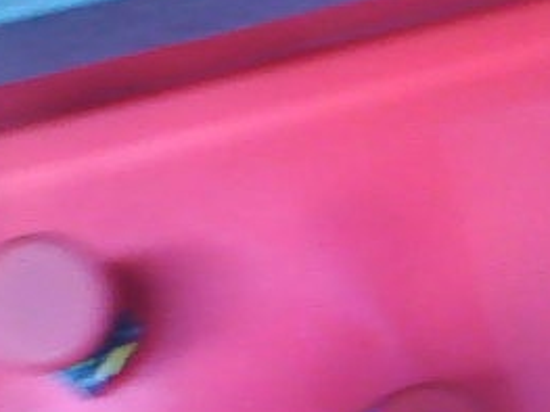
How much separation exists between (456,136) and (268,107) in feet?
0.223

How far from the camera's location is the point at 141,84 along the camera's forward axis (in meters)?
0.350

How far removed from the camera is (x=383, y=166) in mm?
367

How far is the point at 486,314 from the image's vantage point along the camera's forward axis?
35.6 cm

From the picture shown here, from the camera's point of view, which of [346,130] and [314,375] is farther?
[346,130]

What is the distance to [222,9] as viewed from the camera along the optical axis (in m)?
0.305

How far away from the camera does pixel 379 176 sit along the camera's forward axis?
0.366 metres

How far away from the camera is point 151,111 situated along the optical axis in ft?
1.196

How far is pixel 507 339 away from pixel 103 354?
0.141 meters

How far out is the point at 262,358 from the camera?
34.6 centimetres

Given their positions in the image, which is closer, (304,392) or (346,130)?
(304,392)

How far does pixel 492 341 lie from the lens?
353mm

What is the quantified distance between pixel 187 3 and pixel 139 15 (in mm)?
14

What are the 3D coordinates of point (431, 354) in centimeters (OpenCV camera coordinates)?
(5.3, 5.0, 35.0)

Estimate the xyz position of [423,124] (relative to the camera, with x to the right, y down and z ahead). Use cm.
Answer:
(5.3, -2.9, 37.3)

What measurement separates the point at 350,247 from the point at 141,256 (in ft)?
0.238

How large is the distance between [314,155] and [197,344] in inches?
3.10

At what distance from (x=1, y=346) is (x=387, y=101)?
0.173 m

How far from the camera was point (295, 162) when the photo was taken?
1.199 ft

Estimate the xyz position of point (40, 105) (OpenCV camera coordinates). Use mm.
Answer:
(-79, -34, 344)
